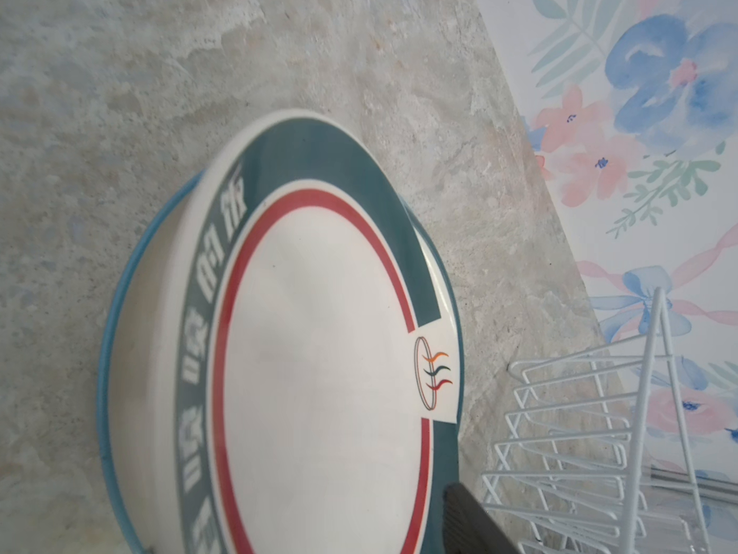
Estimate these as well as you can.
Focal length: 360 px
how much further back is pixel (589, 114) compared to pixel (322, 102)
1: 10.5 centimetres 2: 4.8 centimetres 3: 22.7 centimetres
3
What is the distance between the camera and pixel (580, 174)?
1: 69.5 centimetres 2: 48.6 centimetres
2
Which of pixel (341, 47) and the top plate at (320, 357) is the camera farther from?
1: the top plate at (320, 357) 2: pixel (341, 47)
2
